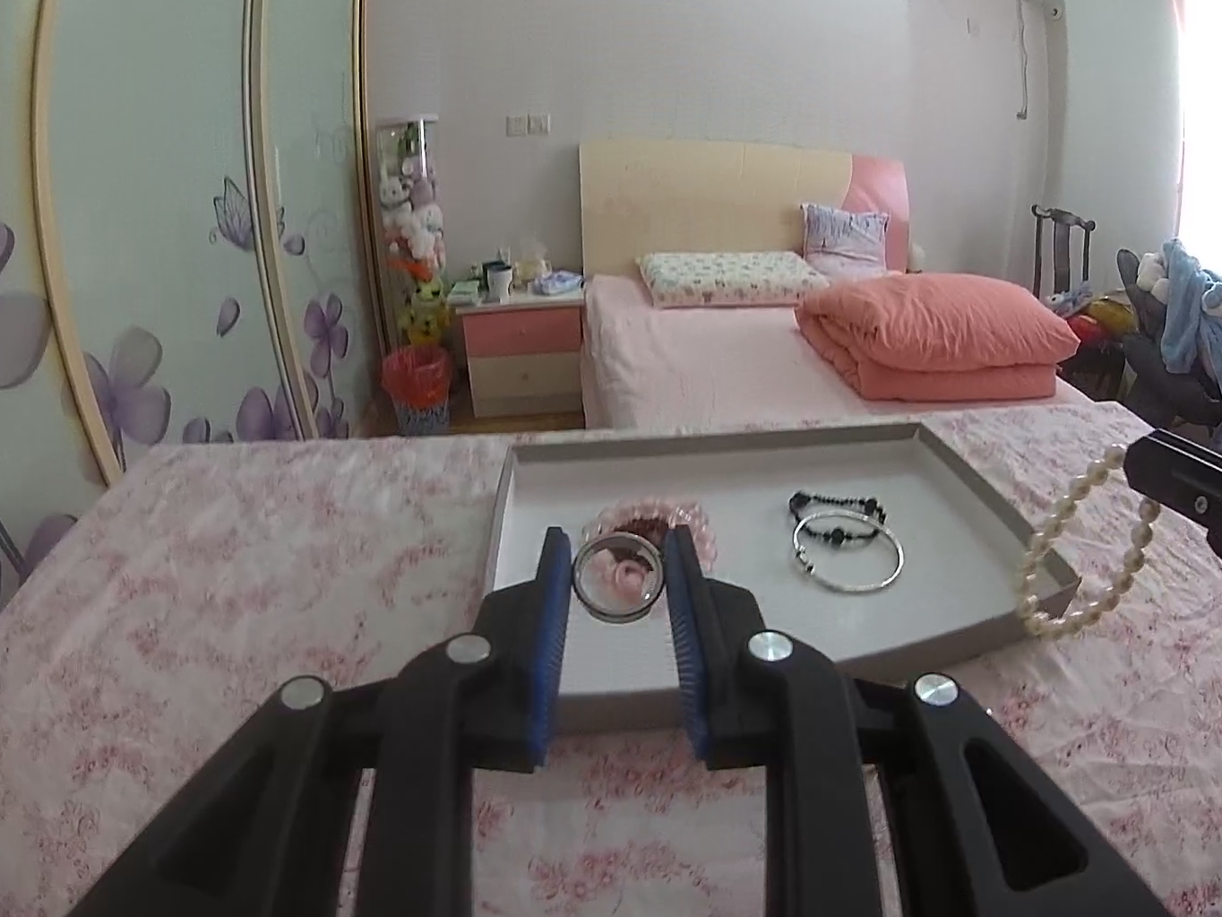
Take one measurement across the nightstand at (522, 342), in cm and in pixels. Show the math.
True span ≈ 46.5 cm
Edge pixels: (519, 294), (528, 415)
Span in the image = √((528 - 519)² + (415 - 294)²) = 121 px
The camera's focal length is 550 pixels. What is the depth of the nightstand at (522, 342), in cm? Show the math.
Depth = focal length · true span / span in the image = 550 · 46.5 / 121 = 211.4 cm
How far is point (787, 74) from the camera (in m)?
1.970
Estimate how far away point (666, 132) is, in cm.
204.8
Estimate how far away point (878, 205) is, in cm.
215.5
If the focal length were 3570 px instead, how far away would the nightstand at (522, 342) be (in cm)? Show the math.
Depth = focal length · true span / span in the image = 3570 · 46.5 / 121 = 1371.9 cm
